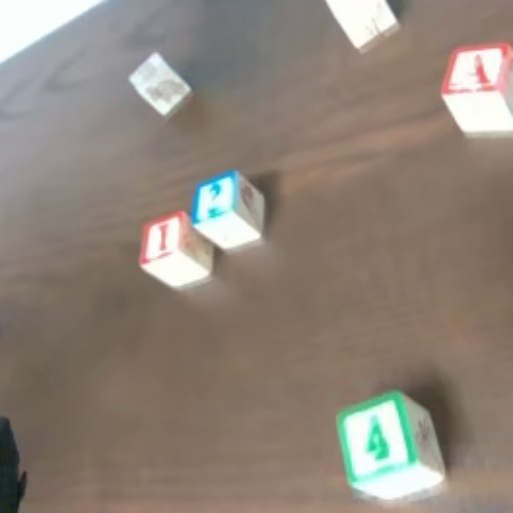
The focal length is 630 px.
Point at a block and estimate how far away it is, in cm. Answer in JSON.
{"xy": [391, 453], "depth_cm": 23.5}
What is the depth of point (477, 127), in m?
0.322
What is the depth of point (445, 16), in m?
0.378
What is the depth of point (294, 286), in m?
0.338
